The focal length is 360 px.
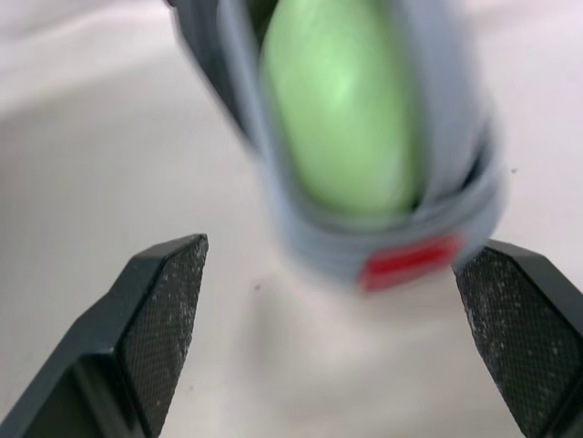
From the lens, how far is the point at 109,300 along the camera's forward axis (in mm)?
64

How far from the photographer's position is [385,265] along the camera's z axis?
7.4 cm

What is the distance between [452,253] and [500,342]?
21 mm

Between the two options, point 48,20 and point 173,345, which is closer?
point 173,345

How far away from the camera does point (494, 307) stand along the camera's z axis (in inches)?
3.11

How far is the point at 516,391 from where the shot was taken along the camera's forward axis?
0.07m

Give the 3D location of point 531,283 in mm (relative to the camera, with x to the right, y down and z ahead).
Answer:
(46, 12, 68)

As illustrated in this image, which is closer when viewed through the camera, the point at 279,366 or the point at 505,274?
the point at 505,274

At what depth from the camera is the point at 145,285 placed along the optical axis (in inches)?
2.63

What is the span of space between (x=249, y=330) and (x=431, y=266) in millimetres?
70

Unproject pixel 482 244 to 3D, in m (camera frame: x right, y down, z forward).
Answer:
(0.044, 0.005, 0.082)

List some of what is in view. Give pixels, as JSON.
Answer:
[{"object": "red tag", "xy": [406, 261]}]

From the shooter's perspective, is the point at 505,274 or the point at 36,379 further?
the point at 505,274

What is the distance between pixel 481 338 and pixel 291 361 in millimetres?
60

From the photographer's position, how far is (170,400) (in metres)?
0.07

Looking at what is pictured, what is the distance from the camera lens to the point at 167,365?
7.2cm

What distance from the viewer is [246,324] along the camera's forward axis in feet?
0.41
